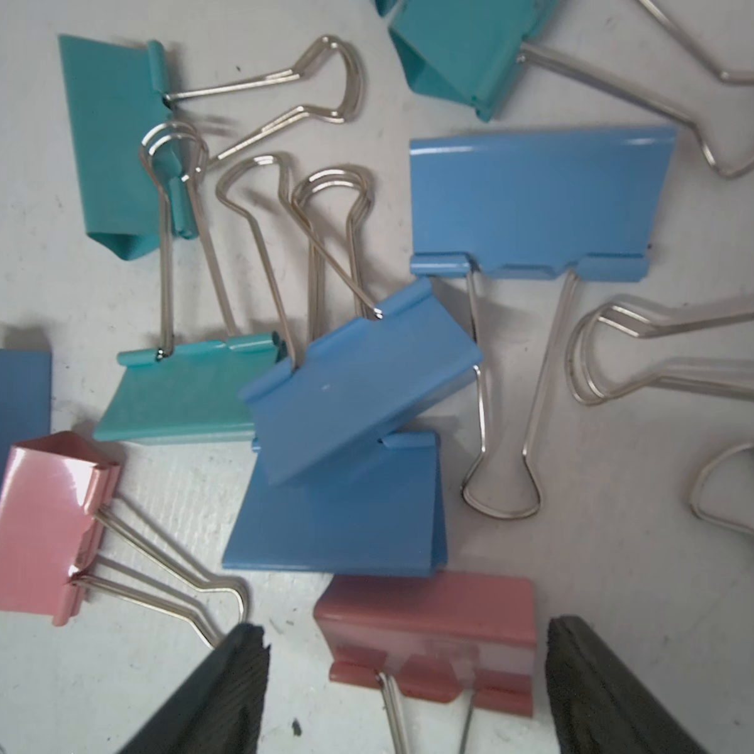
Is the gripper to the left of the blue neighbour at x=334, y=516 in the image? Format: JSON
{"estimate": false}
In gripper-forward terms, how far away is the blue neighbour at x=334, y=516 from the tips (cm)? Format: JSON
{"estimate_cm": 1}
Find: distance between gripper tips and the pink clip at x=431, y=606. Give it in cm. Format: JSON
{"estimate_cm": 1}
